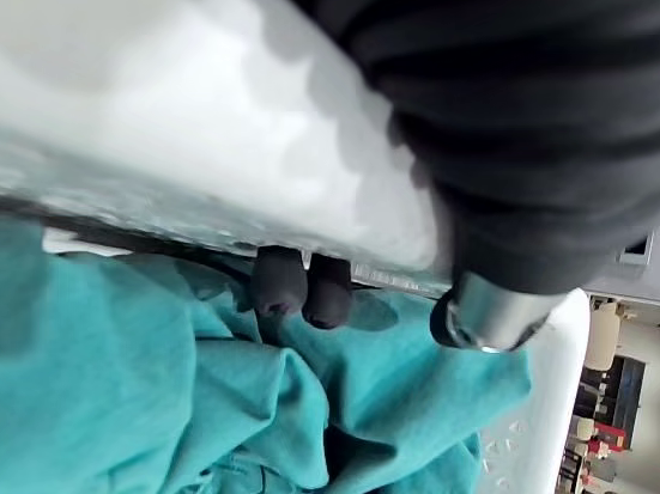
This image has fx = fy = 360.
- Compute the depth of the spot at pixel (228, 316) in camera coordinates. Round it.
- From the viewpoint of this photo, the spot at pixel (228, 316) is 13 cm away.
- If you measured straight from the spot at pixel (373, 492) to the spot at pixel (406, 41) with a ruler, what would you get? Round it.
- Going straight from the spot at pixel (373, 492) to the spot at pixel (406, 41) covers 17 cm.
- i need the depth for the spot at pixel (406, 41)
Round it.
- The range from the camera to the spot at pixel (406, 41) is 5 cm.
- How much distance separates the camera from the spot at pixel (332, 407)? Round it.
- The spot at pixel (332, 407) is at a depth of 14 cm.
- Based on this photo, what's the distance between the spot at pixel (29, 373) and the spot at pixel (344, 359)? Round it.
- The 3D distance between the spot at pixel (29, 373) and the spot at pixel (344, 359) comes to 9 cm.
